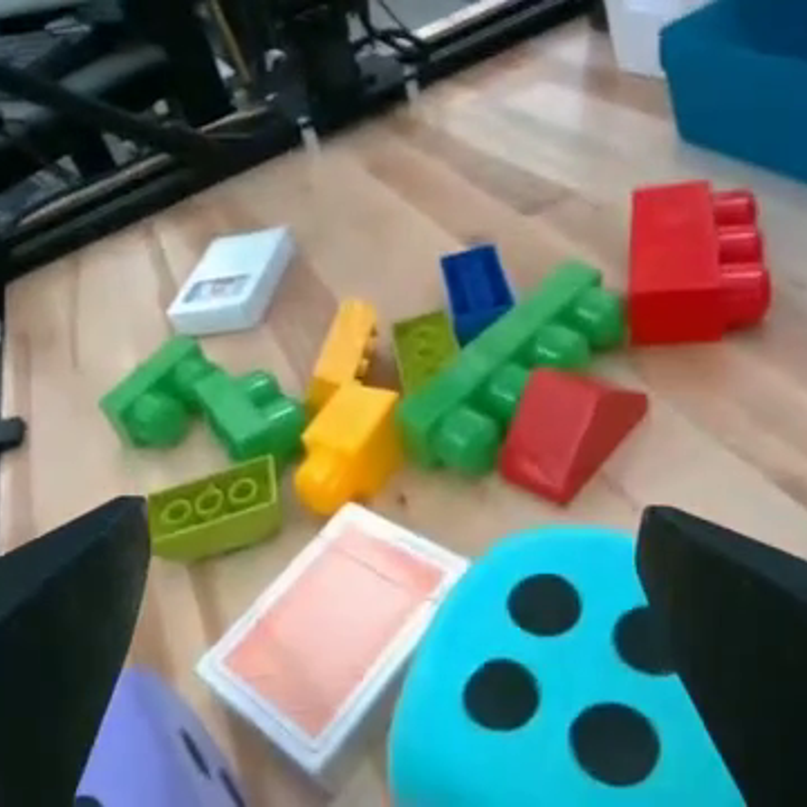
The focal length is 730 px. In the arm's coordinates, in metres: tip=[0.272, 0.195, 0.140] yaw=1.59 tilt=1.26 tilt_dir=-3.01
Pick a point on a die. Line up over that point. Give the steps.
Die: at (543, 720)
Where the gripper would land: (497, 751)
Error right in the image ~ 0.011 m
Error up in the image ~ 0.005 m
Image right, in the arm's axes = (cos(yaw), sin(yaw)) = (cos(1.59), sin(1.59)) = (-0.019, 1.000)
Image up, in the arm's axes = (-sin(yaw), cos(yaw)) = (-1.000, -0.019)
Move = error right * image right + error up * image up = 0.011 * (-0.019, 1.000) + 0.005 * (-1.000, -0.019) = (-0.005, 0.011) m
Goal = tip + move = (0.272, 0.195) + (-0.005, 0.011) = (0.267, 0.206) m
Length of the move = sqrt((-0.005)**2 + 0.011**2) = 0.012 m
Already lined up (within 0.02 m)? 0.012 < 0.02, so yes
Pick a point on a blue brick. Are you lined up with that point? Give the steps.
Blue brick: at (478, 292)
Where the gripper would land: (497, 751)
Error right in the image ~ 0.026 m, after correcting for the viewing angle (in raw pixels, the point is left of the landing spot)
Error up in the image ~ 0.262 m
Image right, in the arm's axes = (cos(yaw), sin(yaw)) = (cos(1.59), sin(1.59)) = (-0.019, 1.000)
Image up, in the arm's axes = (-sin(yaw), cos(yaw)) = (-1.000, -0.019)
Move = error right * image right + error up * image up = 0.026 * (-0.019, 1.000) + 0.262 * (-1.000, -0.019) = (-0.262, 0.021) m
Goal = tip + move = (0.272, 0.195) + (-0.262, 0.021) = (0.010, 0.216) m
Length of the move = sqrt((-0.262)**2 + 0.021**2) = 0.263 m
Lined up (within 0.02 m)? 0.263 >= 0.02, so no
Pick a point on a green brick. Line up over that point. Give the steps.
Green brick: at (216, 514)
Where the gripper would land: (497, 751)
Error right in the image ~ -0.110 m
Error up in the image ~ 0.148 m
Image right, in the arm's axes = (cos(yaw), sin(yaw)) = (cos(1.59), sin(1.59)) = (-0.019, 1.000)
Image up, in the arm's axes = (-sin(yaw), cos(yaw)) = (-1.000, -0.019)
Move = error right * image right + error up * image up = -0.110 * (-0.019, 1.000) + 0.148 * (-1.000, -0.019) = (-0.146, -0.113) m
Goal = tip + move = (0.272, 0.195) + (-0.146, -0.113) = (0.126, 0.082) m
Length of the move = sqrt((-0.146)**2 + (-0.113)**2) = 0.185 m
Already lined up (within 0.02 m)? 0.185 >= 0.02, so no
